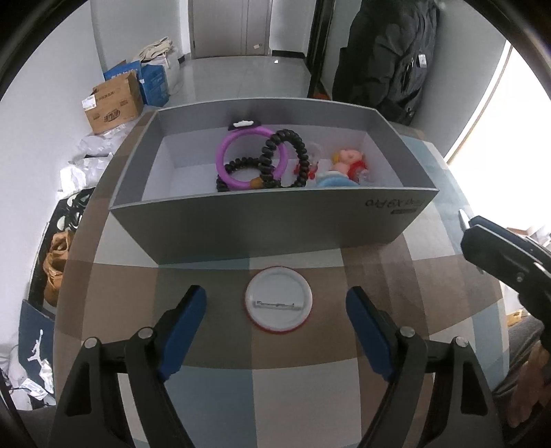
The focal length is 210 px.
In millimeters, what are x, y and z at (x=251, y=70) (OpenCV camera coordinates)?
(-192, -1357, 1358)

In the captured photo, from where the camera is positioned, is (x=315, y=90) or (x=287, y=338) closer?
(x=287, y=338)

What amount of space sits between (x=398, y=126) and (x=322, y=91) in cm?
101.5

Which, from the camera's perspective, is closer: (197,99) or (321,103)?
(321,103)

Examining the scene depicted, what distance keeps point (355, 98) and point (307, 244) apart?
45.2 cm

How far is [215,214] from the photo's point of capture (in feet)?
0.300

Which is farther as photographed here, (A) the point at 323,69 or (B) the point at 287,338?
(A) the point at 323,69

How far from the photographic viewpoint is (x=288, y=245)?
12.9cm

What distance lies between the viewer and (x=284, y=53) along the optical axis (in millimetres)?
1644

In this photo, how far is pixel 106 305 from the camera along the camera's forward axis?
10.7cm

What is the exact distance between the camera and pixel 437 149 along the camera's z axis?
1.074ft

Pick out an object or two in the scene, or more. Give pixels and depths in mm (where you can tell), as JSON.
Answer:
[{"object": "round white badge", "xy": [279, 303], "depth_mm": 120}, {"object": "purple ring", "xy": [221, 151]}, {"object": "grey box", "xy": [269, 221], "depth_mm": 102}]

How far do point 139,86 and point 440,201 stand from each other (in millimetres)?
1261

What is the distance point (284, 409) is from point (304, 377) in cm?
2.3

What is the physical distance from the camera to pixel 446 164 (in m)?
0.224

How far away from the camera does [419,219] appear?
0.165m

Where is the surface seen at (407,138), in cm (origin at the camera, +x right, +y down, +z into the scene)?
(19.3, -14.0, 24.0)

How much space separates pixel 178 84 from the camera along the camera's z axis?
3.611 ft
